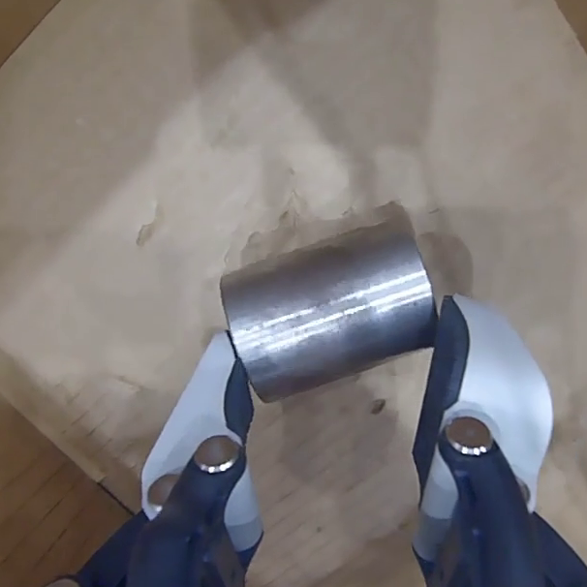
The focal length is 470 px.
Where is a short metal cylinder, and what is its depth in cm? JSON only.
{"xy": [326, 321], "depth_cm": 11.0}
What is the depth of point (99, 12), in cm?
12.9
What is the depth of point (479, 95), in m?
0.136
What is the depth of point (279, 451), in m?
0.173
